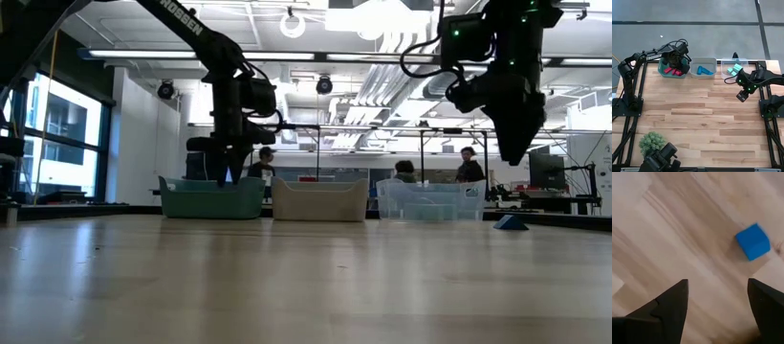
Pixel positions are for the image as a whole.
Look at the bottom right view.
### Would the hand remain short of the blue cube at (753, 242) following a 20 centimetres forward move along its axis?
no

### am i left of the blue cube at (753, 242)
yes

